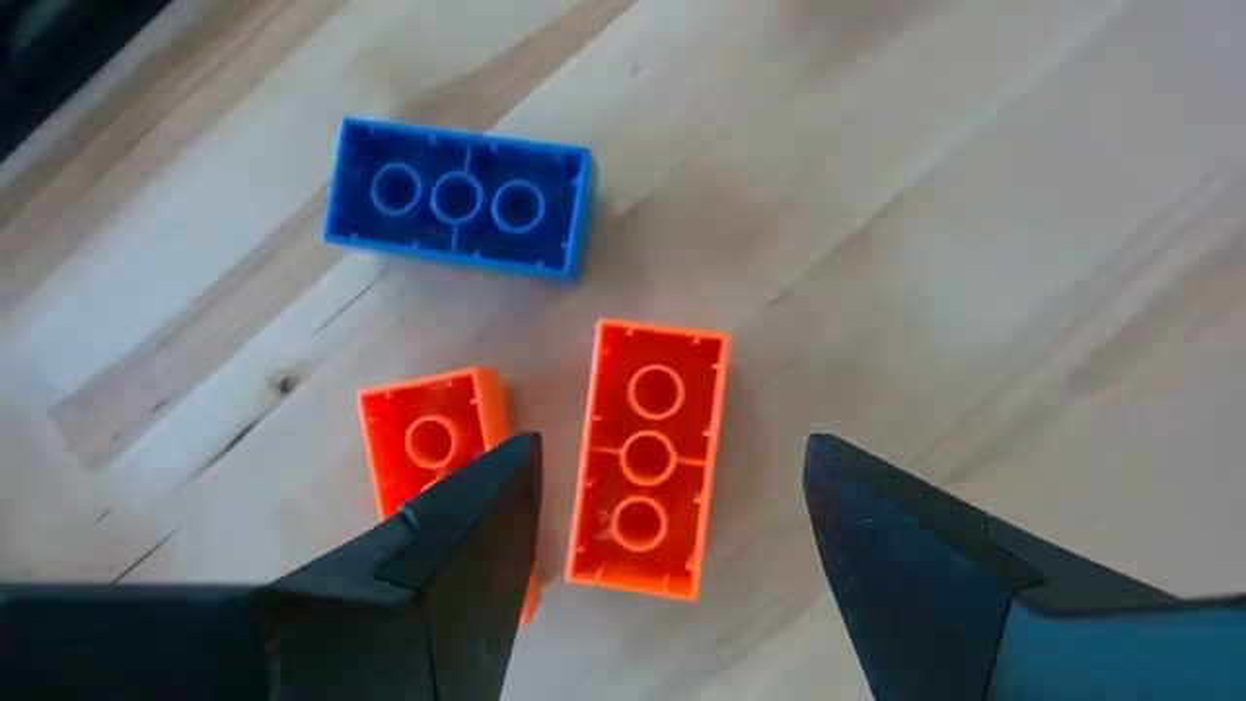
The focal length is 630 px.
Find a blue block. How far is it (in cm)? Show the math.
Position in the image: (448, 195)
Edges: (334, 176), (590, 216)
Apparent size = sqrt((590 - 334)**2 + (216 - 176)**2) = 259 px
True size ~ 6.5 cm
Depth = focal length * true size / apparent size = 630 * 6.5 / 259 = 15.8 cm
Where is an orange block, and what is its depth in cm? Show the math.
Position in the image: (659, 363)
Edges: (631, 591), (665, 328)
Apparent size = sqrt((665 - 631)**2 + (591 - 328)**2) = 265 px
True size ~ 6.1 cm
Depth = focal length * true size / apparent size = 630 * 6.1 / 265 = 14.5 cm
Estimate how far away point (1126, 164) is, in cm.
15.6
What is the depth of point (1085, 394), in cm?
15.6
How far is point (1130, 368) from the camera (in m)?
0.155
